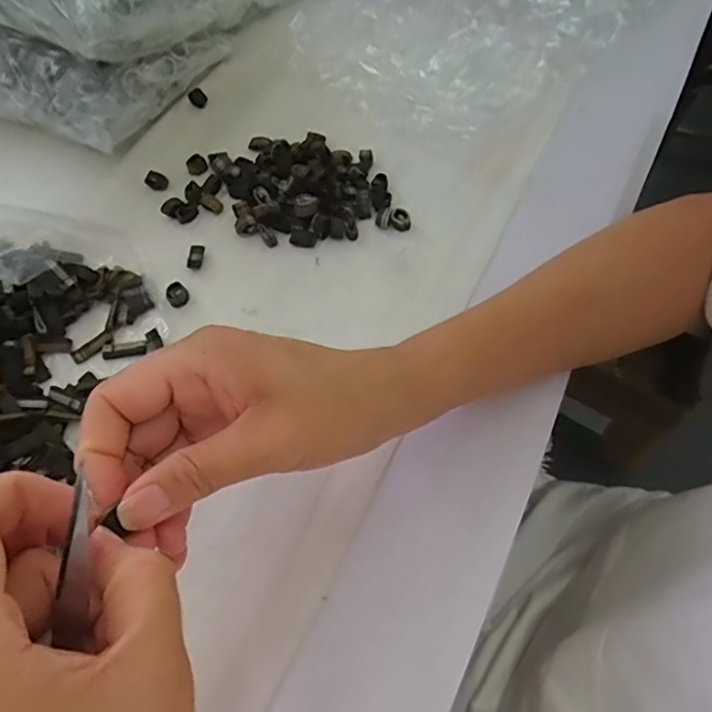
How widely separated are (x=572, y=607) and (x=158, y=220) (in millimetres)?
416

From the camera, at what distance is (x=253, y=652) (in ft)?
0.918

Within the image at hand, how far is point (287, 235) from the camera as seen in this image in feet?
1.361

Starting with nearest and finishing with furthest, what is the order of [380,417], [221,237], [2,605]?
[2,605], [380,417], [221,237]

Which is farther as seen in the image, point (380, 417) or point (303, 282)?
point (303, 282)

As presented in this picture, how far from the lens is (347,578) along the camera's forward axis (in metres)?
0.289

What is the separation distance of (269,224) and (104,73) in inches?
7.55

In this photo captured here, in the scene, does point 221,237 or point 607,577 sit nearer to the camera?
point 607,577

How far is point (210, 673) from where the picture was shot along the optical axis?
27.6 cm

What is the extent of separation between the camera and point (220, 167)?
0.443m

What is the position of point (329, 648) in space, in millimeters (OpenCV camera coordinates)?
(-13, 149, 279)

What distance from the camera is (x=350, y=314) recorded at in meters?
0.383

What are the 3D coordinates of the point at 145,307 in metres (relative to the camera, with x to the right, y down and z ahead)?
(-0.148, -0.034, 0.386)

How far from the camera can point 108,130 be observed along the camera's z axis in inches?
17.19

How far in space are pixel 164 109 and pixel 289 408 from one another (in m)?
0.384

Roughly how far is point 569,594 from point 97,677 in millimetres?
343

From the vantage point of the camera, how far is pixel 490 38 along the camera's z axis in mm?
514

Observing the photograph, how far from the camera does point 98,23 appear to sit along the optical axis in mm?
387

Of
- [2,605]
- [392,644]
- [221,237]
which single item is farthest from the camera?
[221,237]

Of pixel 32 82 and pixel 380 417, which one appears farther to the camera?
pixel 32 82

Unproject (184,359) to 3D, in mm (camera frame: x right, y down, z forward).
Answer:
(-71, 1, 229)

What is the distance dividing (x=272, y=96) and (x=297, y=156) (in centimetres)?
10.0

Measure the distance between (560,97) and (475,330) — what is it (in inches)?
13.94
